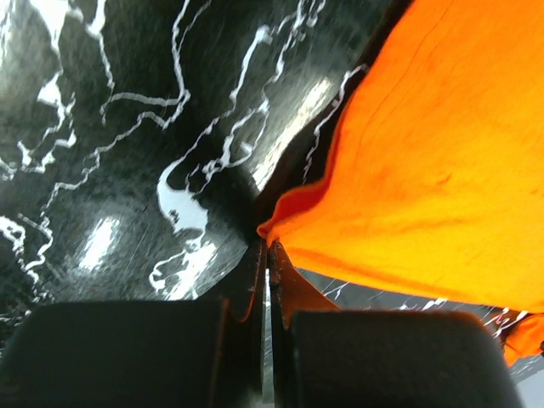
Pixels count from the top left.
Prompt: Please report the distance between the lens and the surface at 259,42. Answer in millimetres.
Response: 96mm

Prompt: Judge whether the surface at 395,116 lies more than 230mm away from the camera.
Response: No

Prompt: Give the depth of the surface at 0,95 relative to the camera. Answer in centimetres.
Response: 8.5cm

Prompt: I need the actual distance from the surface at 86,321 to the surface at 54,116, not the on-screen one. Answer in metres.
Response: 0.082m

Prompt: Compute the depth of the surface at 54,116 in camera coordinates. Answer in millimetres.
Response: 92mm

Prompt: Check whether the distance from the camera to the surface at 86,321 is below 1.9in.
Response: Yes

